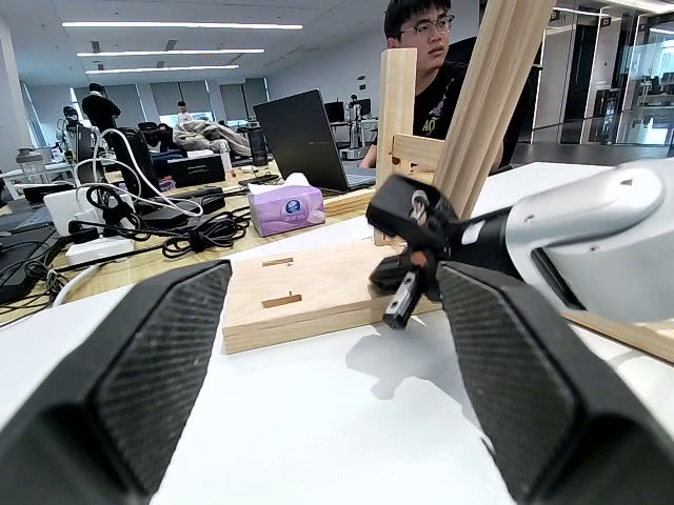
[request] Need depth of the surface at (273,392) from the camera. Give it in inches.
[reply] 9.1 inches.
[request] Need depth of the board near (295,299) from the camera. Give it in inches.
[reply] 11.9 inches.
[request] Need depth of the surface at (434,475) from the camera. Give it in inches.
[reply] 6.6 inches.
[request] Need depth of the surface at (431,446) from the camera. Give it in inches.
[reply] 7.2 inches.
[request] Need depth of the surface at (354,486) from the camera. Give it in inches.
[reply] 6.6 inches.
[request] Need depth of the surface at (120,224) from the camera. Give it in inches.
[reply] 22.1 inches.
